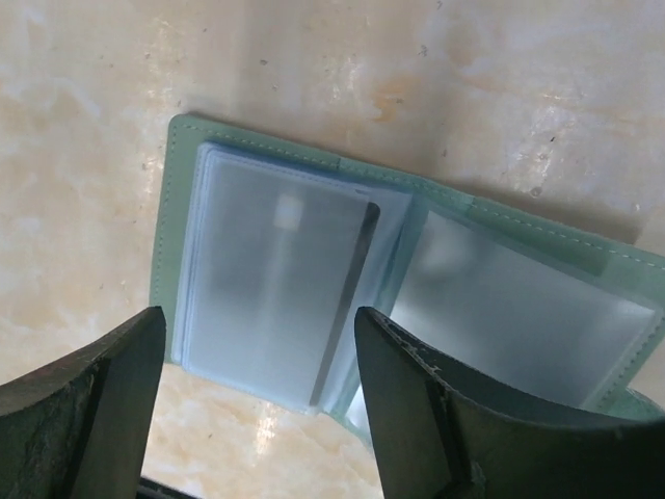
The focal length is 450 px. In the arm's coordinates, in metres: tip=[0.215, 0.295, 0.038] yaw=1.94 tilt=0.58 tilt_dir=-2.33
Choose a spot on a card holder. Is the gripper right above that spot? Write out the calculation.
Card holder: at (306, 234)
Going straight down, the gripper lands at: (269, 299)
Gap right in the picture ≈ 0.012 m
Gap up in the picture ≈ 0.026 m
Picture right, in the arm's axes = (cos(yaw), sin(yaw)) = (cos(1.94), sin(1.94)) = (-0.361, 0.933)
Picture up, in the arm's axes = (-sin(yaw), cos(yaw)) = (-0.933, -0.361)
Move = gap right × picture right + gap up × picture up = 0.012 × (-0.361, 0.933) + 0.026 × (-0.933, -0.361) = (-0.029, 0.002) m
Target = tip + move = (0.215, 0.295) + (-0.029, 0.002) = (0.186, 0.297) m
Length of the move = √((-0.029)² + 0.002²) = 0.029 m
Lined up (within 0.02 m)? 0.029 ≥ 0.02, so no
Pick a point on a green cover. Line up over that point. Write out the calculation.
Green cover: at (658, 280)
Going straight down, the gripper lands at: (269, 299)
Gap right in the picture ≈ 0.119 m
Gap up in the picture ≈ 0.017 m
Picture right, in the arm's axes = (cos(yaw), sin(yaw)) = (cos(1.94), sin(1.94)) = (-0.361, 0.933)
Picture up, in the arm's axes = (-sin(yaw), cos(yaw)) = (-0.933, -0.361)
Move = gap right × picture right + gap up × picture up = 0.119 × (-0.361, 0.933) + 0.017 × (-0.933, -0.361) = (-0.059, 0.105) m
Target = tip + move = (0.215, 0.295) + (-0.059, 0.105) = (0.156, 0.400) m
Length of the move = √((-0.059)² + 0.105²) = 0.120 m
Lined up before the move (within 0.02 m)? 0.120 ≥ 0.02, so no
